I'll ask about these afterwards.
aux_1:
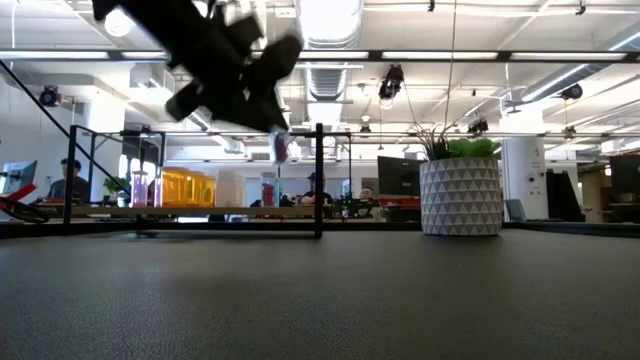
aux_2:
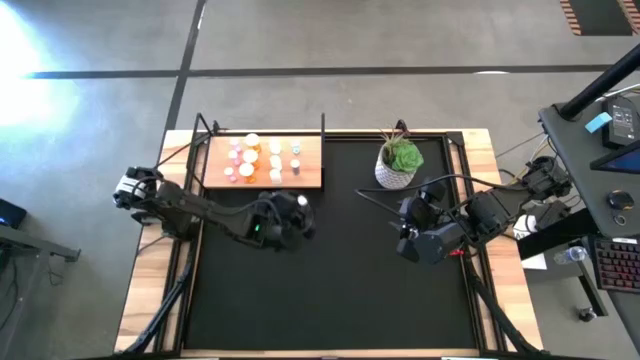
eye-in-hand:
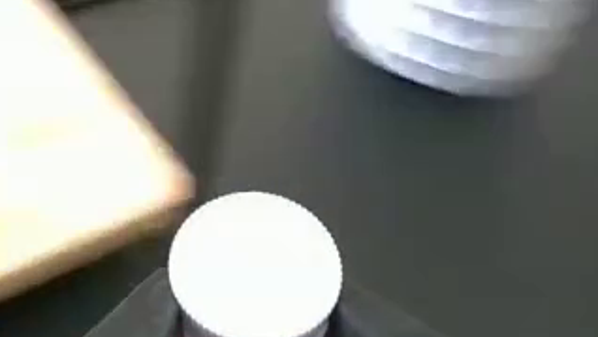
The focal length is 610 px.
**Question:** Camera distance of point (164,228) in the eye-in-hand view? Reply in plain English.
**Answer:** I'd estimate 281 millimeters.

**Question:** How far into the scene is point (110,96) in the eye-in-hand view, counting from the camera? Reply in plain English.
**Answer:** Somewhere near 272 millimeters.

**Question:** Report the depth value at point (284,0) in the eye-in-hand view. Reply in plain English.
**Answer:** Roughly 440 millimeters.

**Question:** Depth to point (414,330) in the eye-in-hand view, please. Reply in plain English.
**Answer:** Looks like 83 millimeters.

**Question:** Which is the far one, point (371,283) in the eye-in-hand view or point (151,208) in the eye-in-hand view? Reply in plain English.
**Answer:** It's point (371,283) in the eye-in-hand view.

